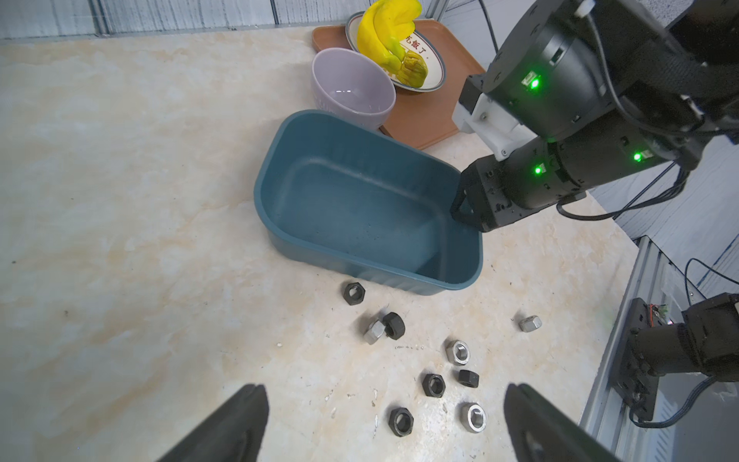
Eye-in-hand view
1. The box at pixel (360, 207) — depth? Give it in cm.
33.0 cm
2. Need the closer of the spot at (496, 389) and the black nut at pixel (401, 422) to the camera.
The black nut at pixel (401, 422)
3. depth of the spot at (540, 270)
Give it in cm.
41.3 cm
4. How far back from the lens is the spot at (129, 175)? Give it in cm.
25.4 cm
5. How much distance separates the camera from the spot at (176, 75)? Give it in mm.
322 mm
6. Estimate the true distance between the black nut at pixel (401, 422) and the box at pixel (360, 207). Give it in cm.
22.3 cm
